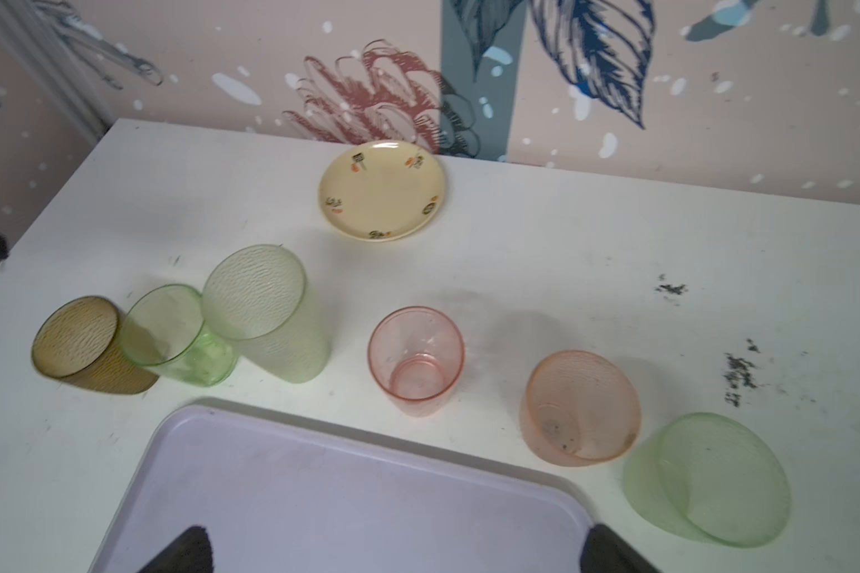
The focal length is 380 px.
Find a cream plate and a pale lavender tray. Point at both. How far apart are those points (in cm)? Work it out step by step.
Cream plate: at (383, 184), depth ≈ 46.6 cm
Pale lavender tray: at (390, 558), depth ≈ 29.2 cm
Difference across the image ≈ 33.5 cm
Depth difference = 46.6 - 29.2 = 17.4 cm
Distance = √(difference across the image² + depth difference²) = √(33.5² + 17.4²) = 37.7 cm
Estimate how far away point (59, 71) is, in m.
0.534
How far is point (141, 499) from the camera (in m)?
0.328
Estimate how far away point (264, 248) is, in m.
0.295
